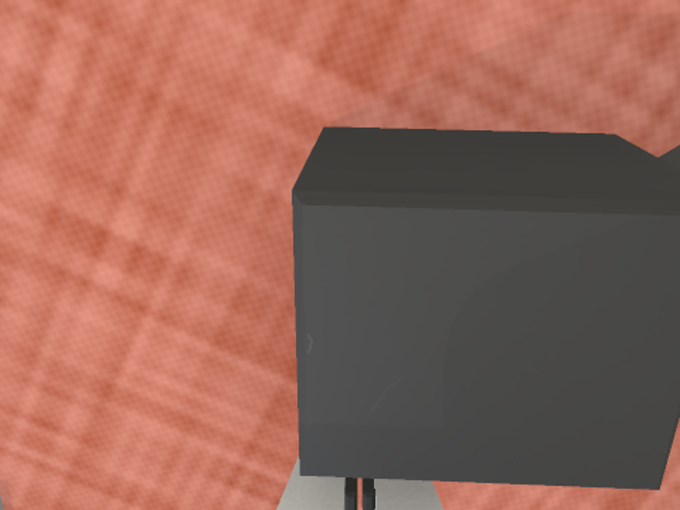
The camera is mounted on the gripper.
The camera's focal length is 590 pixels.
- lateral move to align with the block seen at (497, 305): 0.6 in right
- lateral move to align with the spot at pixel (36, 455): 2.7 in left
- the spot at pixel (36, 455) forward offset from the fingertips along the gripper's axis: 0.2 in
